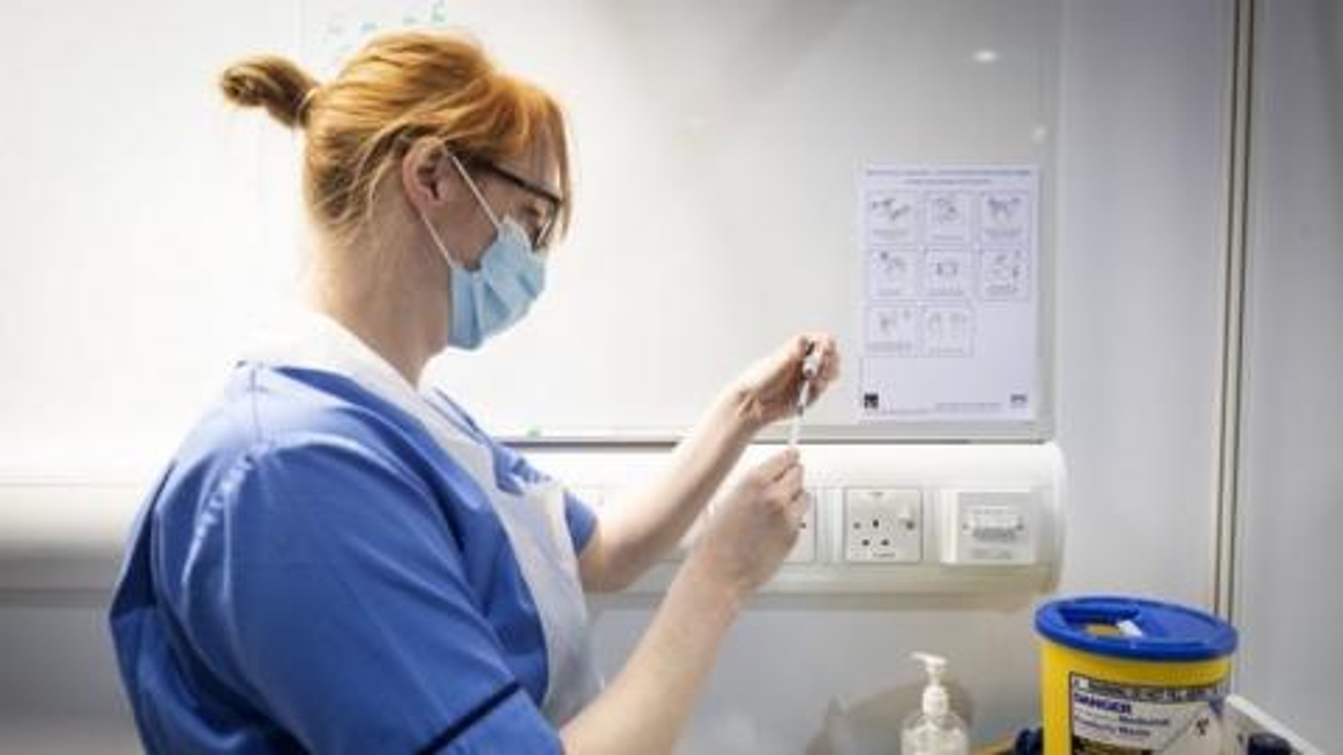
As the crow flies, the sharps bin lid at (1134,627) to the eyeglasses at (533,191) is 24.8 inches.
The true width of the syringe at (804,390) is 0.4 inches.
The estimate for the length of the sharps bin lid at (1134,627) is 6.8 inches.
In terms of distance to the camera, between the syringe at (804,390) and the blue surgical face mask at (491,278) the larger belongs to the syringe.
